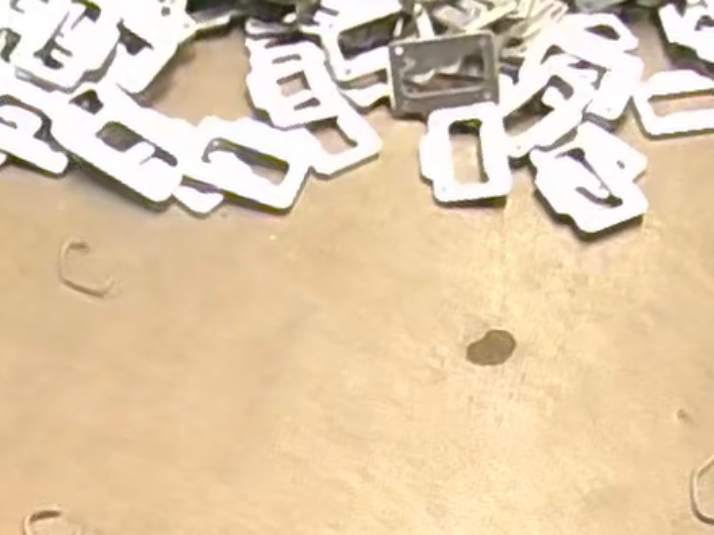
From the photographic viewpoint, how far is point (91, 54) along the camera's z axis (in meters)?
0.513

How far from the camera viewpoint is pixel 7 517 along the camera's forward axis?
0.398 meters

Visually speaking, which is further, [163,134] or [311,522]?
[163,134]

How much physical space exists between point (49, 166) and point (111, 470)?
155 mm

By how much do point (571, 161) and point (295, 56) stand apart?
14.5 cm

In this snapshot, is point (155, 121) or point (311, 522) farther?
point (155, 121)

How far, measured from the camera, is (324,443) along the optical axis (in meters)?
0.419

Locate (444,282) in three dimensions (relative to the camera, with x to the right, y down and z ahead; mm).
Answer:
(37, 6, 460)

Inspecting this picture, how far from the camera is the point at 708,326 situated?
445 mm

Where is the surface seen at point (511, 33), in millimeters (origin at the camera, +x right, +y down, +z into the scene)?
(75, -114, 530)

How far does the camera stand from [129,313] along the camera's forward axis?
0.456 meters

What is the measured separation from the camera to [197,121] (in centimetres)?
50.9

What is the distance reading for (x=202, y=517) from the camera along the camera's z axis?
0.401m

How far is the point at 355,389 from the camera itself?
431 mm

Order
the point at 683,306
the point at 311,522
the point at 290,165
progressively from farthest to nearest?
the point at 290,165 > the point at 683,306 > the point at 311,522

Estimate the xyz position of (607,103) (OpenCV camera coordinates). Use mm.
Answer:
(117, -77, 509)

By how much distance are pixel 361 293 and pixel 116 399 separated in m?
0.107

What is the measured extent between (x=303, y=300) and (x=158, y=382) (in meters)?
0.068

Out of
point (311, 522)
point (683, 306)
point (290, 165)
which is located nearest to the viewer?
point (311, 522)

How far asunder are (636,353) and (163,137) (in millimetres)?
230

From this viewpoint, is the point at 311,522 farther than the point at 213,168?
No

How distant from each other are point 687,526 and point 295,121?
0.250 metres

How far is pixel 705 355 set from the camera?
43.6 centimetres
